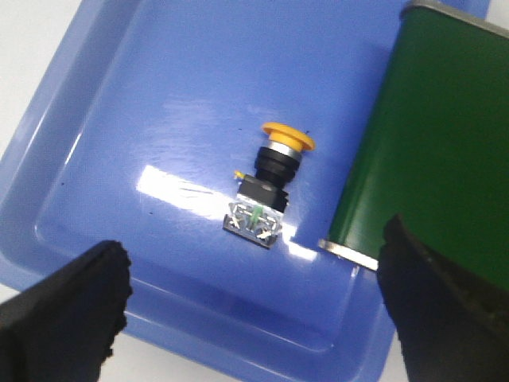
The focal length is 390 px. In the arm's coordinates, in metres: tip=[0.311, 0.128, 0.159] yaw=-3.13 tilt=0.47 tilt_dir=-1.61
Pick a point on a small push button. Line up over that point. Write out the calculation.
Small push button: at (264, 185)
Spot straight below the gripper: (241, 248)
Error right in the image ≈ 0.012 m
Error up in the image ≈ 0.041 m
Image right, in the arm's axes = (cos(yaw), sin(yaw)) = (cos(-3.13), sin(-3.13)) = (-1.000, -0.012)
Image up, in the arm's axes = (-sin(yaw), cos(yaw)) = (0.012, -1.000)
Move = error right × image right + error up × image up = 0.012 × (-1.000, -0.012) + 0.041 × (0.012, -1.000) = (-0.012, -0.041) m
Target = tip + move = (0.311, 0.128) + (-0.012, -0.041) = (0.299, 0.087) m
Distance to move = √((-0.012)² + (-0.041)²) = 0.043 m
Lined up to begin with (within 0.02 m)? 0.043 ≥ 0.02, so no
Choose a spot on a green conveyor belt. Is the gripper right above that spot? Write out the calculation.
Green conveyor belt: at (429, 152)
Spot straight below the gripper: (241, 248)
Error right in the image ≈ 0.097 m
Error up in the image ≈ 0.059 m
Image right, in the arm's axes = (cos(yaw), sin(yaw)) = (cos(-3.13), sin(-3.13)) = (-1.000, -0.012)
Image up, in the arm's axes = (-sin(yaw), cos(yaw)) = (0.012, -1.000)
Move = error right × image right + error up × image up = 0.097 × (-1.000, -0.012) + 0.059 × (0.012, -1.000) = (-0.096, -0.060) m
Target = tip + move = (0.311, 0.128) + (-0.096, -0.060) = (0.215, 0.068) m
Distance to move = √((-0.096)² + (-0.060)²) = 0.113 m
Lined up (within 0.02 m)? 0.113 ≥ 0.02, so no
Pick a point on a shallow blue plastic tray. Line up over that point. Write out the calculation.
Shallow blue plastic tray: at (120, 119)
Spot straight below the gripper: (241, 248)
Error right in the image ≈ -0.088 m
Error up in the image ≈ 0.087 m
Image right, in the arm's axes = (cos(yaw), sin(yaw)) = (cos(-3.13), sin(-3.13)) = (-1.000, -0.012)
Image up, in the arm's axes = (-sin(yaw), cos(yaw)) = (0.012, -1.000)
Move = error right × image right + error up × image up = -0.088 × (-1.000, -0.012) + 0.087 × (0.012, -1.000) = (0.089, -0.086) m
Target = tip + move = (0.311, 0.128) + (0.089, -0.086) = (0.400, 0.042) m
Distance to move = √(0.089² + (-0.086)²) = 0.124 m
Lined up to begin with (within 0.02 m)? 0.124 ≥ 0.02, so no
